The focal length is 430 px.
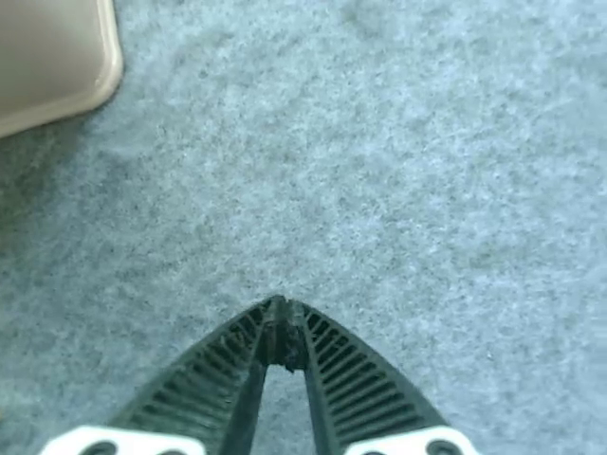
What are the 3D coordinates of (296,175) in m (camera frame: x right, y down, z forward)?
(-0.007, -0.019, 0.156)

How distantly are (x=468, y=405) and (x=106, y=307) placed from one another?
0.126m

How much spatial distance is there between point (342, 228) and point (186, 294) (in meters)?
0.060

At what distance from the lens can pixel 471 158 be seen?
150mm

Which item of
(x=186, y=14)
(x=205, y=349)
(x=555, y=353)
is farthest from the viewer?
(x=186, y=14)

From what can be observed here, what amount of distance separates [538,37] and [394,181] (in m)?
0.076

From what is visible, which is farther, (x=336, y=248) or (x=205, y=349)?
(x=336, y=248)

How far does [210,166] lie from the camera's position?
161mm

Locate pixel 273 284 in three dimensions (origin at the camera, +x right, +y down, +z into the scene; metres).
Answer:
(-0.014, 0.020, 0.148)

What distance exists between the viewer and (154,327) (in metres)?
0.149

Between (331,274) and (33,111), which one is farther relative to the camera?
(33,111)

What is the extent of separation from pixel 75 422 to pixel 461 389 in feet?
0.420

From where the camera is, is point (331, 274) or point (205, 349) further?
point (331, 274)

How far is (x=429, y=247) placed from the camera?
0.144 metres

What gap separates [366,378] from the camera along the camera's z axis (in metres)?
0.093

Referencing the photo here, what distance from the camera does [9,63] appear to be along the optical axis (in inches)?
5.62

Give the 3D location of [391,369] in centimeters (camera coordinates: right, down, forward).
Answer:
(1.7, 3.1, 9.5)

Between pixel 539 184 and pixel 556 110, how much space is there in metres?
0.028

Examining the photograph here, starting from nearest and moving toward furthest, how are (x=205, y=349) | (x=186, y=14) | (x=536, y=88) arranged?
(x=205, y=349)
(x=536, y=88)
(x=186, y=14)

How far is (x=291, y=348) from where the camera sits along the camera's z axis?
0.112 m

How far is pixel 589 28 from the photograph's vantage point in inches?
6.13

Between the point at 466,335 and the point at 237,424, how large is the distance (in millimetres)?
82

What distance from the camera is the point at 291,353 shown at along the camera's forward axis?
4.41 inches
